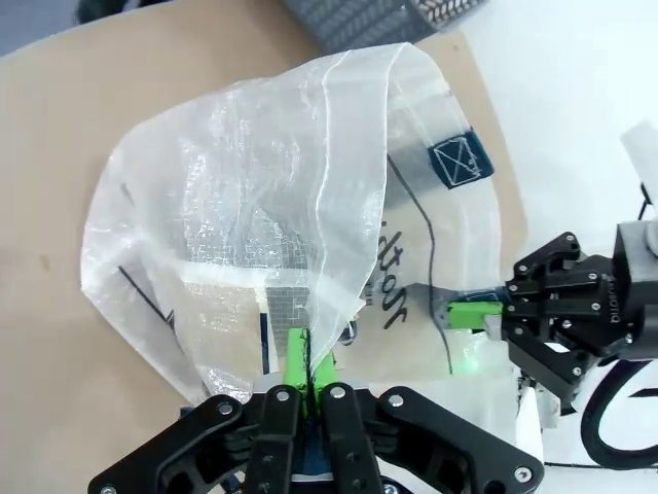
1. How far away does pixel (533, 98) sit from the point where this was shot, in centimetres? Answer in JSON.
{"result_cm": 109.5}
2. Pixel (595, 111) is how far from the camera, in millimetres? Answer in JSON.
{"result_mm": 969}
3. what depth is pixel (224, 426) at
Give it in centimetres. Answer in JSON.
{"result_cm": 9.4}
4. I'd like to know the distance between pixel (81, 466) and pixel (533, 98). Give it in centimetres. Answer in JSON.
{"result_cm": 146.5}
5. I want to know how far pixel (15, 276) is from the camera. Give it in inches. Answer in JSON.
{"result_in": 8.8}
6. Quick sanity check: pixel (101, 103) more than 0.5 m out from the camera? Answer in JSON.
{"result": false}
